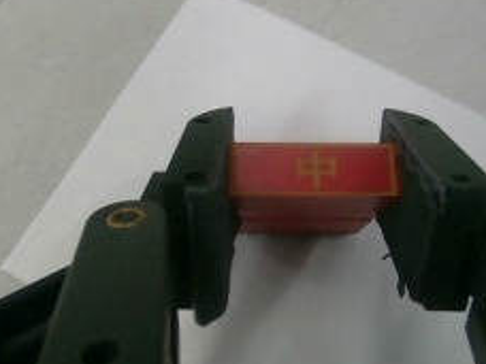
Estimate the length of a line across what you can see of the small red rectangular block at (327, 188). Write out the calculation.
Actual span ≈ 3.3 cm
Endpoints: (231, 188), (399, 188)
Span in the image = 399 - 231 = 168 px
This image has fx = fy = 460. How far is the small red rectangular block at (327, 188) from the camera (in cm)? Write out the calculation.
Depth = focal length * actual span / span in the image = 460 * 3.3 / 168 = 9.0 cm
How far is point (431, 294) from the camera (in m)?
0.088
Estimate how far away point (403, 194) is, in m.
0.093
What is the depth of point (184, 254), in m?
0.082
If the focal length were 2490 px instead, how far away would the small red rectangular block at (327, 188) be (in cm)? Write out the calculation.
Depth = focal length * actual span / span in the image = 2490 * 3.3 / 168 = 48.9 cm
